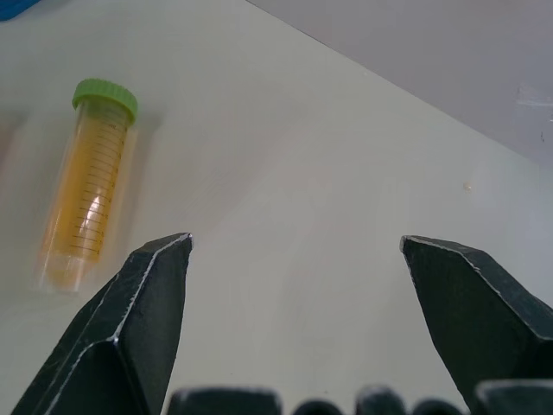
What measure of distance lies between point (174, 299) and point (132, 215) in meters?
0.13

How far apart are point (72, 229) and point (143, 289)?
0.468 ft

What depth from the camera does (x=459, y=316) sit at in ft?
0.24

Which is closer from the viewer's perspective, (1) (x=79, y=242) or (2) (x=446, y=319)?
(2) (x=446, y=319)

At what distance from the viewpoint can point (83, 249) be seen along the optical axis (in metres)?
0.18

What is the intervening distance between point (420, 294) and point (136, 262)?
73 mm

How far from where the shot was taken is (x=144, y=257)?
0.07 metres

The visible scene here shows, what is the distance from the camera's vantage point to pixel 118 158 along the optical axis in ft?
0.67

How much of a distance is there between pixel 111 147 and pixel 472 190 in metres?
0.26

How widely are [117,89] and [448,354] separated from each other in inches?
8.12

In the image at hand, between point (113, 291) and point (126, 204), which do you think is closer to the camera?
point (113, 291)

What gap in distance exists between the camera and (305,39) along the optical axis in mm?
283

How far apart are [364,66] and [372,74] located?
0.01 m

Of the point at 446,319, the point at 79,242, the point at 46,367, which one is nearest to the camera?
the point at 46,367

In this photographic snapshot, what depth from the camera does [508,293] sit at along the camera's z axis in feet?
0.21

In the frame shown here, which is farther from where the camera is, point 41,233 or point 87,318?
point 41,233

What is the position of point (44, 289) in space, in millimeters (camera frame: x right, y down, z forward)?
(-119, 43, 176)

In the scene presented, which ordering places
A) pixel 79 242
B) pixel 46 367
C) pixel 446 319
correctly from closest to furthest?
pixel 46 367 → pixel 446 319 → pixel 79 242

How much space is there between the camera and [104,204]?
0.633 ft

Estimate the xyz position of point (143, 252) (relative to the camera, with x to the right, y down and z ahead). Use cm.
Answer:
(-2.9, 1.0, 7.5)

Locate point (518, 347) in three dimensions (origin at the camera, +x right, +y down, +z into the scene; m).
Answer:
(0.043, 0.025, 0.059)

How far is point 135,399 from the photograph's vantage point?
0.06m

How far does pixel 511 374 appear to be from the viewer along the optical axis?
61mm
